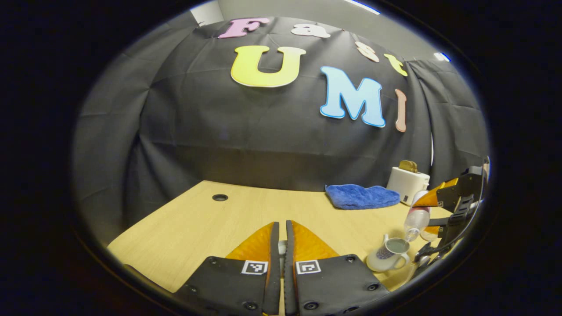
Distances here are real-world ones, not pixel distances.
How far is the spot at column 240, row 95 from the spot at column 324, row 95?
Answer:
I get 36.0 cm.
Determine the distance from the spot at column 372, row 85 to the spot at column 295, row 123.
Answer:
Approximately 52.9 cm.
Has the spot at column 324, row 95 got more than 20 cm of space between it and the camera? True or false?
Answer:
true
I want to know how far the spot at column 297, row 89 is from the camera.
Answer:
Around 52.3 cm.
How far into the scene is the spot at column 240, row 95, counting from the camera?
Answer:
The spot at column 240, row 95 sits about 49.2 cm away.
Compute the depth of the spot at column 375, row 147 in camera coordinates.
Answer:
I'd say 58.3 cm.
